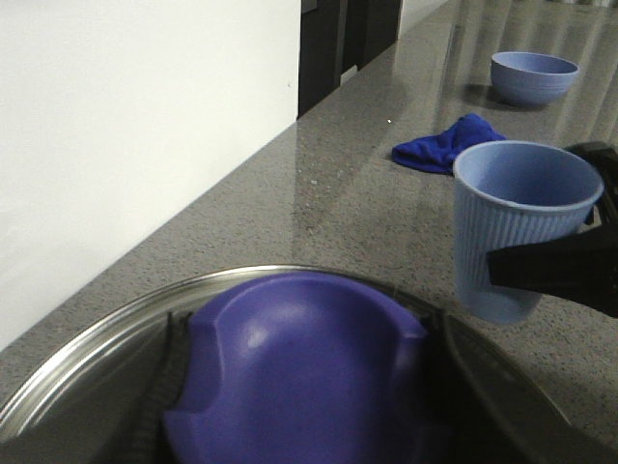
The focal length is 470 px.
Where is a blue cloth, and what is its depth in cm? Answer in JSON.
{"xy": [450, 144], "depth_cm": 65.2}
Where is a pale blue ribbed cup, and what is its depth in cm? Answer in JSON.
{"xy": [517, 207], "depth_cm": 27.5}
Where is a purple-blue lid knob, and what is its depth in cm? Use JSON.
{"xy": [298, 359], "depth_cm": 11.2}
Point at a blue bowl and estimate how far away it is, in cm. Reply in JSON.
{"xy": [534, 77], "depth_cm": 79.8}
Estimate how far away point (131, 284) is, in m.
0.40
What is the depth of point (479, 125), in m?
0.65
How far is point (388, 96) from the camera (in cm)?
88.6
